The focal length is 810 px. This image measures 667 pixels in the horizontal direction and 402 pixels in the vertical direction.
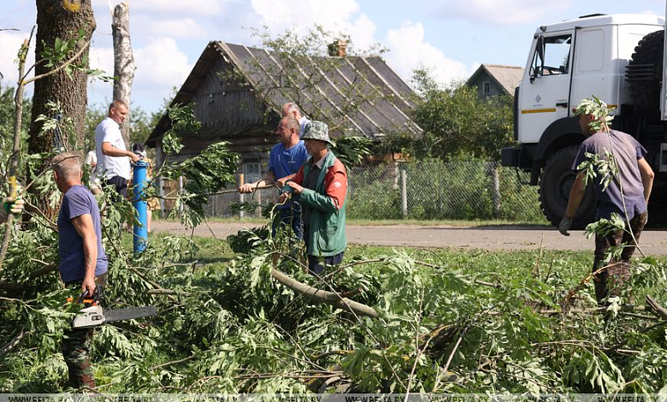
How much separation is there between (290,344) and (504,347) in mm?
1340

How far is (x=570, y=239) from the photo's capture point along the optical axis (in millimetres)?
12250

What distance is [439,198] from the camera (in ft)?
68.5

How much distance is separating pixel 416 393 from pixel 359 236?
11019 mm

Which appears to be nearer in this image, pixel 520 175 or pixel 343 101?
pixel 520 175

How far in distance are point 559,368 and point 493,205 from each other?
50.7 ft

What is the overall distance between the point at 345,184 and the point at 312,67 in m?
21.4

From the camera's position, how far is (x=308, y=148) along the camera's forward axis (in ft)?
20.6

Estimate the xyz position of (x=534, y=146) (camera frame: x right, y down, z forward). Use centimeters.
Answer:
(371, -101, 1502)

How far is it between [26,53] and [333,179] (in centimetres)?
272

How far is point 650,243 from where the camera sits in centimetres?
1175

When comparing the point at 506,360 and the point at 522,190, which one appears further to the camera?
the point at 522,190

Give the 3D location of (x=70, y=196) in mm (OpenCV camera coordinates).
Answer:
(-1585, -28, 4887)

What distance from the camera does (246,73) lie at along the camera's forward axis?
1133 inches

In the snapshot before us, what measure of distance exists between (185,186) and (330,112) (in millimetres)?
20914

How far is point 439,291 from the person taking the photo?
4.16m

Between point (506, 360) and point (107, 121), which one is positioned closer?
point (506, 360)

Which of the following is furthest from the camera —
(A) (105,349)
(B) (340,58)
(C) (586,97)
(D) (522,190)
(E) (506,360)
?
(B) (340,58)

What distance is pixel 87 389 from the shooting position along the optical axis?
4.62 metres

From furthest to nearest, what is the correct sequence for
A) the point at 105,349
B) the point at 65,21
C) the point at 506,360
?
the point at 65,21
the point at 105,349
the point at 506,360

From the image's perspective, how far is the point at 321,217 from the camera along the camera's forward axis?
6.22m

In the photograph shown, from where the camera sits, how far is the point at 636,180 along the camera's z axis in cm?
645

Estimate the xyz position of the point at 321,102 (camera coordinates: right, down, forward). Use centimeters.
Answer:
(-42, -333, 2738)
